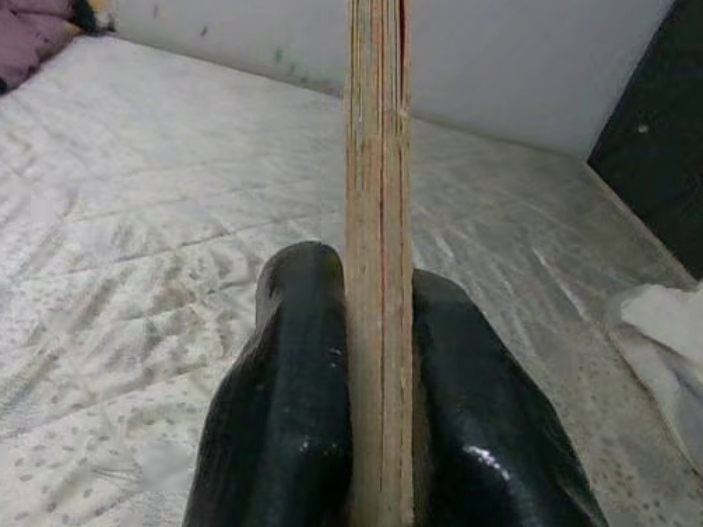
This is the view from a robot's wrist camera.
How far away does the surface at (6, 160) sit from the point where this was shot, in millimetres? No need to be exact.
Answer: The surface at (6, 160) sits about 774 mm away.
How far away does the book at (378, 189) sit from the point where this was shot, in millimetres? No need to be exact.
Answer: The book at (378, 189) sits about 77 mm away.
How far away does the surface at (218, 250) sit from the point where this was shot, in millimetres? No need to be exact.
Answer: The surface at (218, 250) sits about 742 mm away.
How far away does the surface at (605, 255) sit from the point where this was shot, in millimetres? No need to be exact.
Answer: The surface at (605, 255) sits about 1077 mm away.
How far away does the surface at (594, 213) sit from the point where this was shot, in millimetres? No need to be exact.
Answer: The surface at (594, 213) sits about 1235 mm away.
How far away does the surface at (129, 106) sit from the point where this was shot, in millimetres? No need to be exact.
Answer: The surface at (129, 106) sits about 1020 mm away.
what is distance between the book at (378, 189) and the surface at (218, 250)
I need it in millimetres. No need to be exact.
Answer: Estimated: 689 mm.
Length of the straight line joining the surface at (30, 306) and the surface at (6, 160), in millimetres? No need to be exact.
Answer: Looks like 319 mm.
